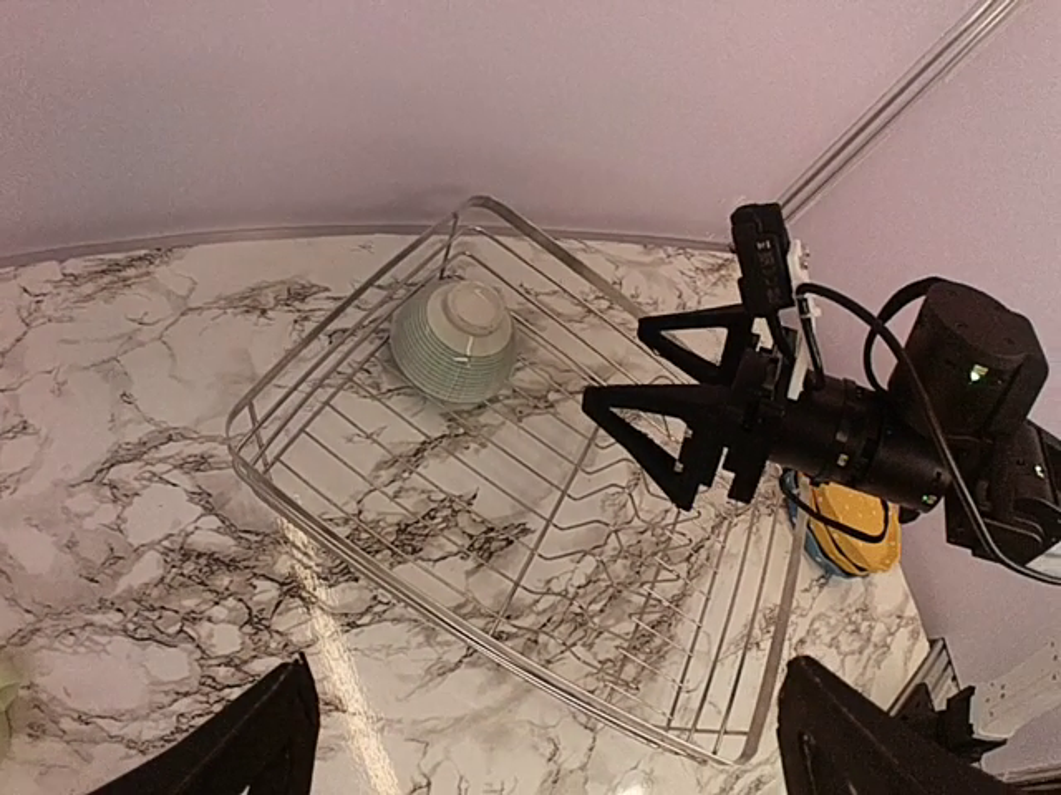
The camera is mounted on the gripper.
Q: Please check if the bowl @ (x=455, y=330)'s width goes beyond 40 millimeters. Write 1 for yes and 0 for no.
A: 1
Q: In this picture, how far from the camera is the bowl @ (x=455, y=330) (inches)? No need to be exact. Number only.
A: 16
